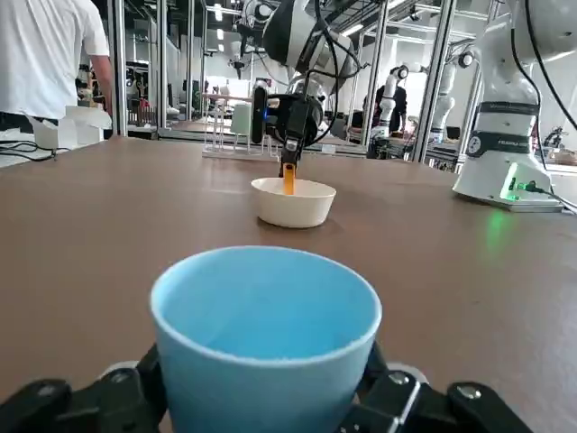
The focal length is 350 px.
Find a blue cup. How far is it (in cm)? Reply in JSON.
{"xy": [265, 328], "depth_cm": 15.8}
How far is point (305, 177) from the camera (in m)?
0.852
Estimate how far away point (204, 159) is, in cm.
97.1
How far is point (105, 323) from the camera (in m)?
0.231
